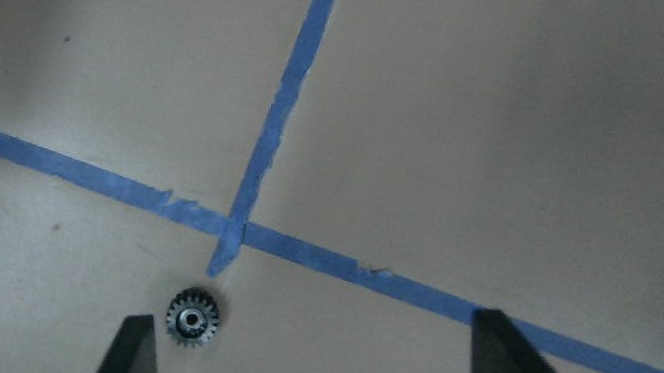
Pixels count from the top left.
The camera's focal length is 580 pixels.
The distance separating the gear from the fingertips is 9.7cm.
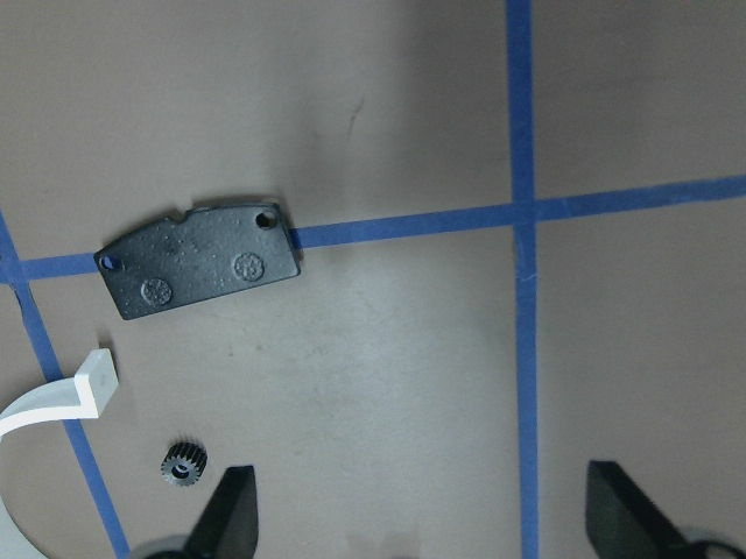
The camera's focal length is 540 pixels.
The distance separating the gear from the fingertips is 18.1cm.
